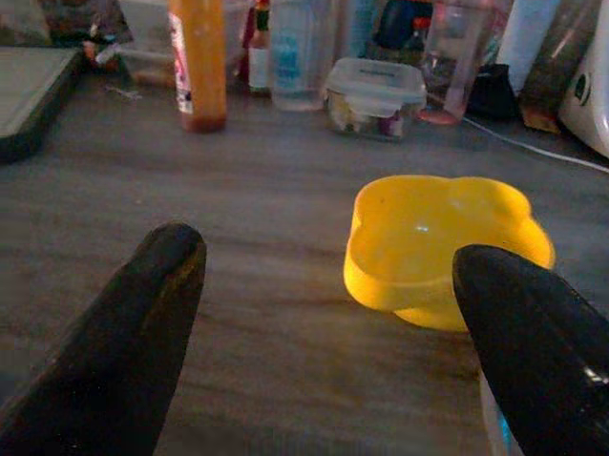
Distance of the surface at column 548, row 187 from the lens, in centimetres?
Roughly 36.8 centimetres.
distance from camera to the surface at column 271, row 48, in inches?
19.3 inches.
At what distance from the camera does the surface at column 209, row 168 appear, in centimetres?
Depth: 34.7 centimetres.
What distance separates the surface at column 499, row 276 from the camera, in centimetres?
Roughly 8.3 centimetres from the viewpoint.
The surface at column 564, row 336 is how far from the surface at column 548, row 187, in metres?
Approximately 0.365 metres.
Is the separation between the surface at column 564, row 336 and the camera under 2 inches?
No.
